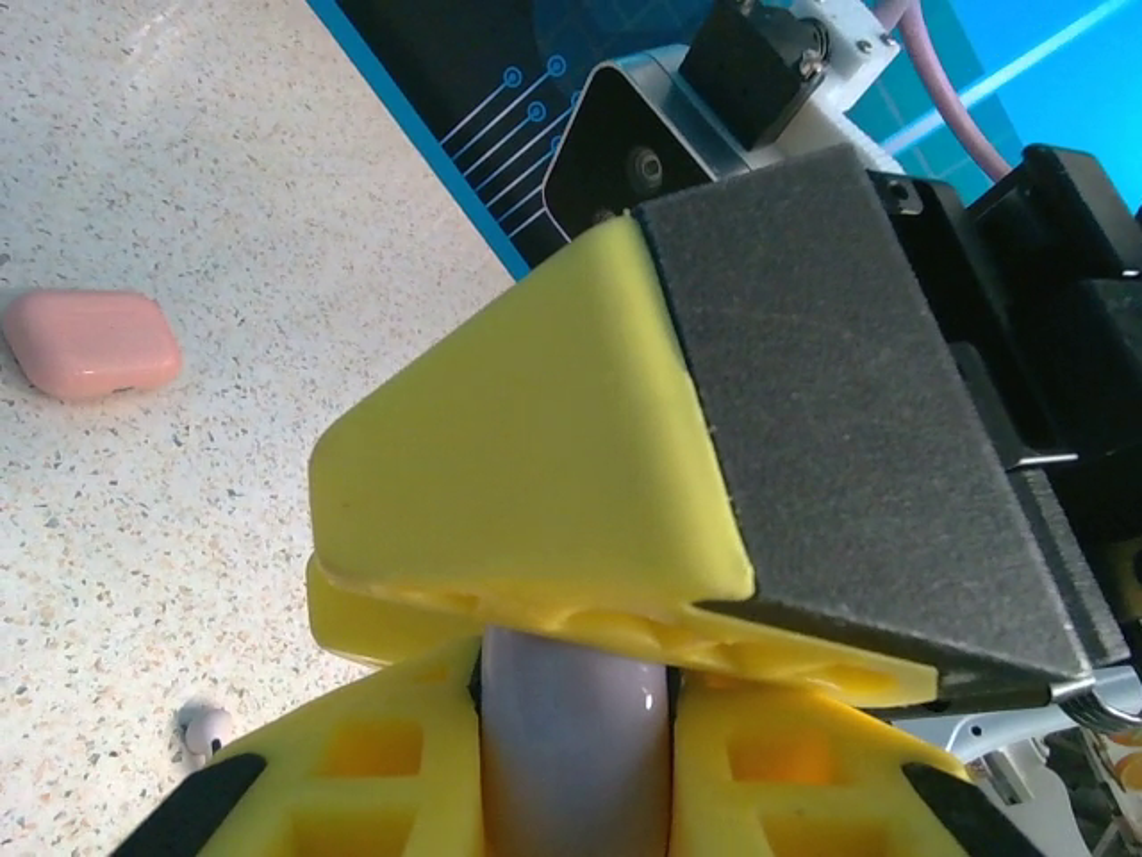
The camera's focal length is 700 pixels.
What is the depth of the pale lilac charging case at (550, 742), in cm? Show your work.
Actual span ≈ 1.9 cm
Endpoints: (482, 742), (670, 742)
Apparent span = 670 − 482 = 188 px
Distance = focal length × actual span / apparent span = 700 × 1.9 / 188 = 7.1 cm
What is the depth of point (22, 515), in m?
0.241
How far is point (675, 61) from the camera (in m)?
0.139
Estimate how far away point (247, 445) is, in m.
0.329
